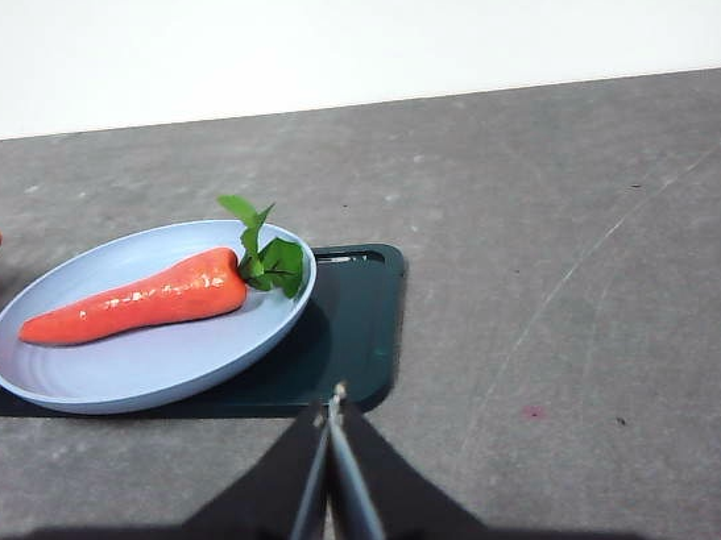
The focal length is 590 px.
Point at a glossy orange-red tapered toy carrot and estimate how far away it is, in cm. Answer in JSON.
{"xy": [201, 287], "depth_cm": 36.2}
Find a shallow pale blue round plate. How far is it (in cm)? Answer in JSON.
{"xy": [150, 366], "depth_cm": 34.8}
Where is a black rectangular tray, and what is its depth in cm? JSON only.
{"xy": [343, 339], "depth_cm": 35.1}
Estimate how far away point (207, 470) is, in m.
0.287
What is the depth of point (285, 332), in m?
0.327
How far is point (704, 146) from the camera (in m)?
0.504
